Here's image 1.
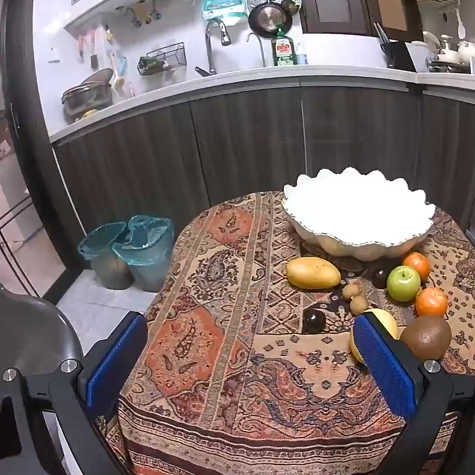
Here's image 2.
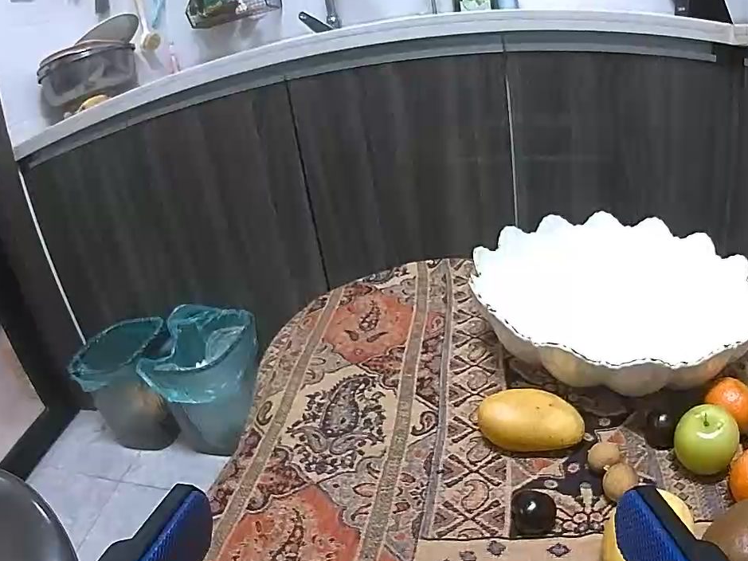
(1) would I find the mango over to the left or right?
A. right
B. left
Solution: A
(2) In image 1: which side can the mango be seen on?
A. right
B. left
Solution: A
